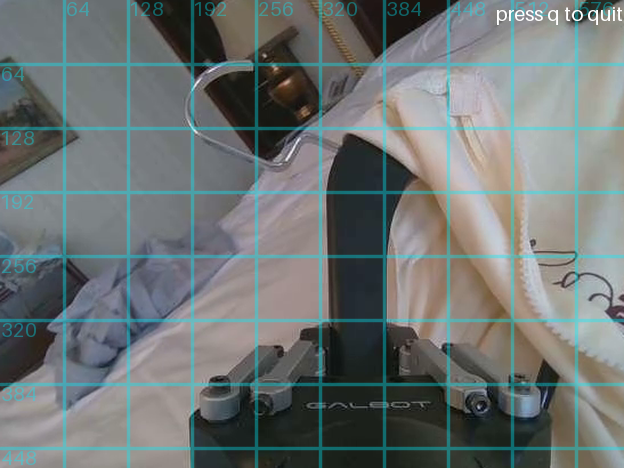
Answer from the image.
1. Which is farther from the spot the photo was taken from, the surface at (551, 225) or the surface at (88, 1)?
surface at (88, 1)
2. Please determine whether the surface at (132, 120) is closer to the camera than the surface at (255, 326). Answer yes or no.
No.
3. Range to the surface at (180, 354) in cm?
57.6
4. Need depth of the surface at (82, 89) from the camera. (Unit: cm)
300.1
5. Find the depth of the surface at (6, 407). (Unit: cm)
102.2
